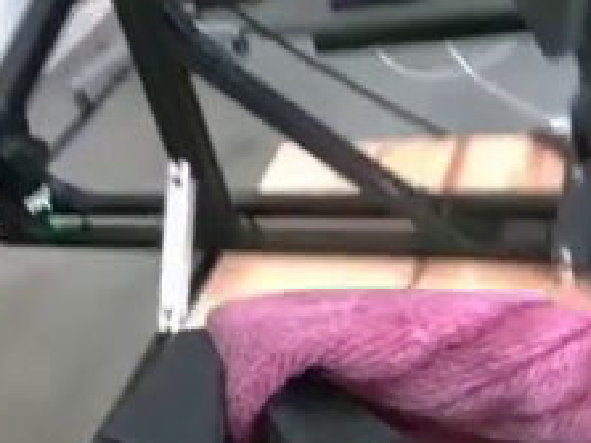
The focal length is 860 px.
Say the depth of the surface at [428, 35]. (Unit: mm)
1060 millimetres.

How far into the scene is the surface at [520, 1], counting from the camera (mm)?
399 millimetres.

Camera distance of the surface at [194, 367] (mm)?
91 millimetres.

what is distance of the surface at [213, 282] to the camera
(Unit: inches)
32.7 inches.

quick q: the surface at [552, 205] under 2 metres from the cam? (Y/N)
Y.

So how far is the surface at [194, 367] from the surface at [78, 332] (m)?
2.395 metres.

